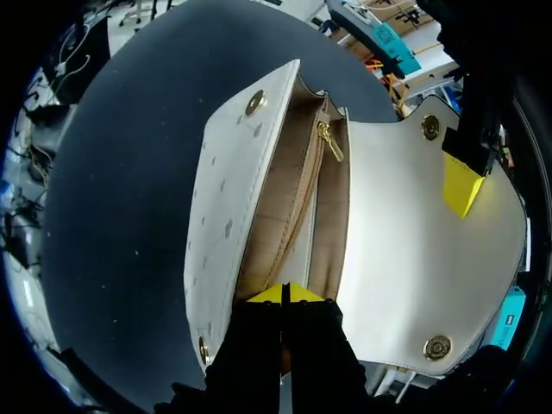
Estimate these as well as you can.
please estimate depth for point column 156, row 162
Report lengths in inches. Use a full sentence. Measured from the camera, point column 156, row 162 is 5.8 in away.
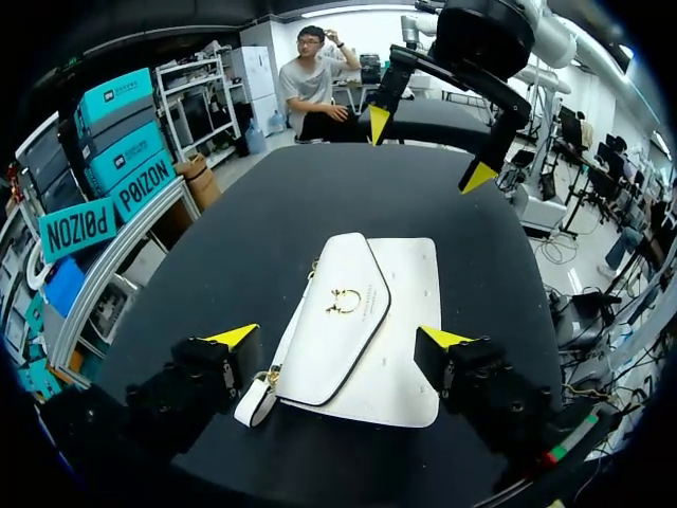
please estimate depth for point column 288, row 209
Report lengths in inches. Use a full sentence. Measured from the camera, point column 288, row 209 is 16.6 in away.
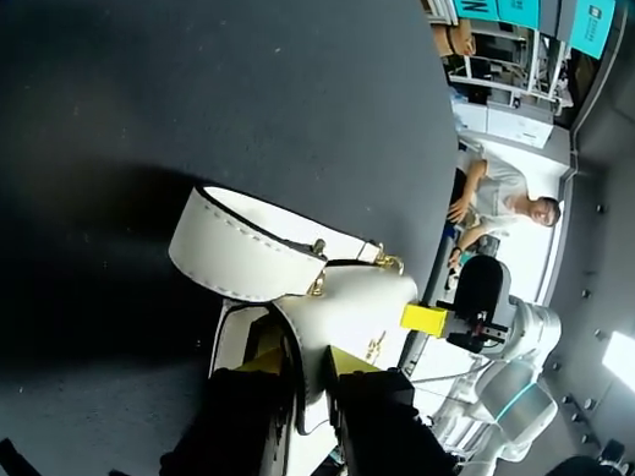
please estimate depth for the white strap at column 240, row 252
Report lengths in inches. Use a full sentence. Measured from the camera, the white strap at column 240, row 252 is 2.4 in away.
